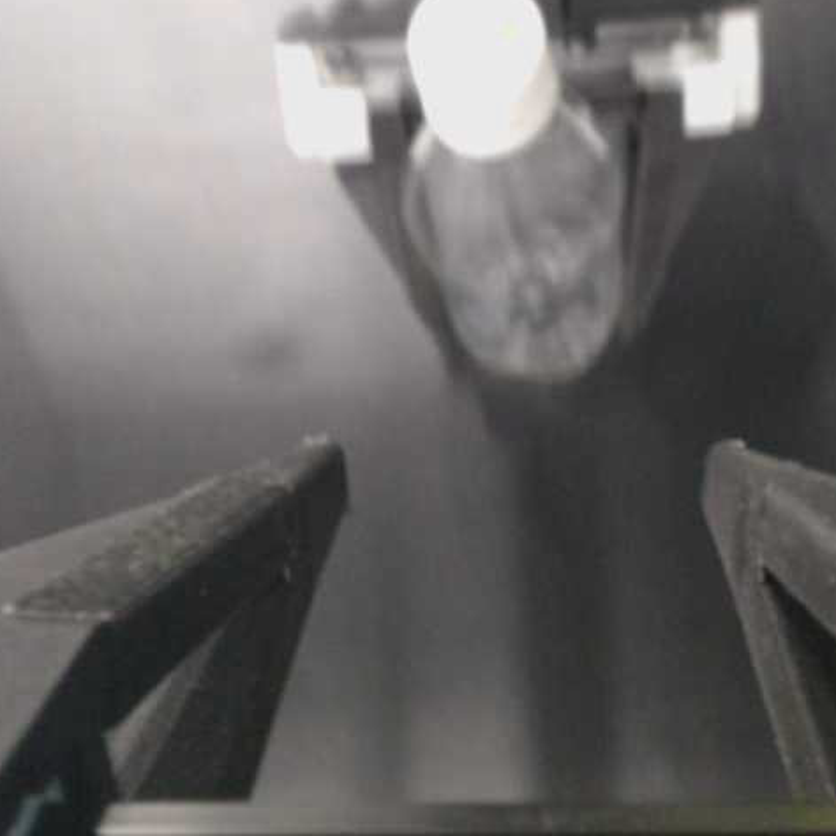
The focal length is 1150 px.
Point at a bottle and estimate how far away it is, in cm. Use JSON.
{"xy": [524, 254], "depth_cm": 32.4}
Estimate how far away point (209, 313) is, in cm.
45.9
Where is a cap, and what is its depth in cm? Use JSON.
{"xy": [475, 64], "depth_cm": 25.1}
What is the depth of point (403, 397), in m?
0.440
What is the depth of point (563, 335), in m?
0.390
